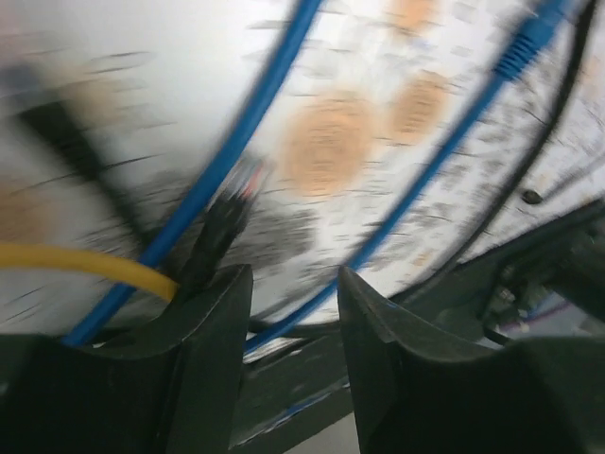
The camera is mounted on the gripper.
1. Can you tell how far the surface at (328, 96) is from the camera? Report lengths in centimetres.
12.2
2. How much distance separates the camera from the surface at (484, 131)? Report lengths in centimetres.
17.5
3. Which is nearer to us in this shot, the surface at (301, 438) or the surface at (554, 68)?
surface at (554, 68)
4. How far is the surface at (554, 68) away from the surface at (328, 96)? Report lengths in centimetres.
12.6
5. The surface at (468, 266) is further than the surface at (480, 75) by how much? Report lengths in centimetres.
9.9
